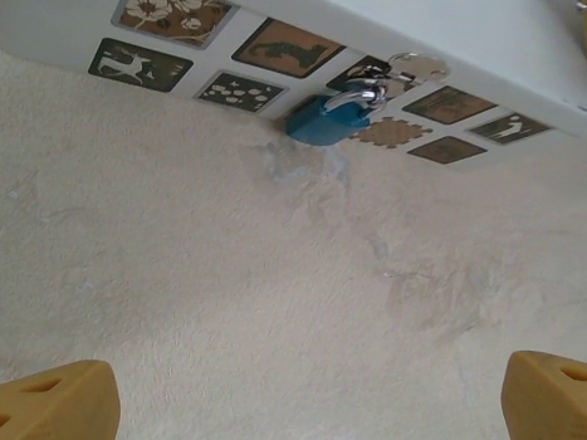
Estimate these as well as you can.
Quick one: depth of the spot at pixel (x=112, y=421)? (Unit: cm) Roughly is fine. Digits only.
10
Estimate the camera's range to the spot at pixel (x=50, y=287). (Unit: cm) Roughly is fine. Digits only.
15
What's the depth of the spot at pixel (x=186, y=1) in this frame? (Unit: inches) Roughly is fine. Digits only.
5
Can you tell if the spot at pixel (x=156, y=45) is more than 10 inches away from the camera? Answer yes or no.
no
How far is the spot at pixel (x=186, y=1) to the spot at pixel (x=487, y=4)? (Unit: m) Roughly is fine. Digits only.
0.10
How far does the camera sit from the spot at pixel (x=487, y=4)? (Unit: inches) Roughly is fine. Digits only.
6
